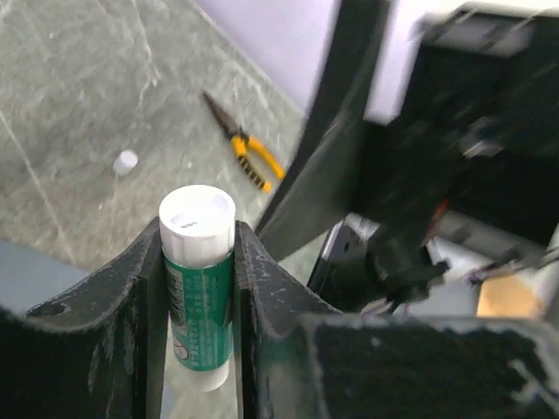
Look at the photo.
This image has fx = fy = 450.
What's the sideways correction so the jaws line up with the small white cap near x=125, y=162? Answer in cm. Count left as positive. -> 9.9
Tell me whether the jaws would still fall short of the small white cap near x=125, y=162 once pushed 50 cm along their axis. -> nope
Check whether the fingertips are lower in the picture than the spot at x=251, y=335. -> nope
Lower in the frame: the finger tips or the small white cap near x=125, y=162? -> the finger tips
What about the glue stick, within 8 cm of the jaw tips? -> yep
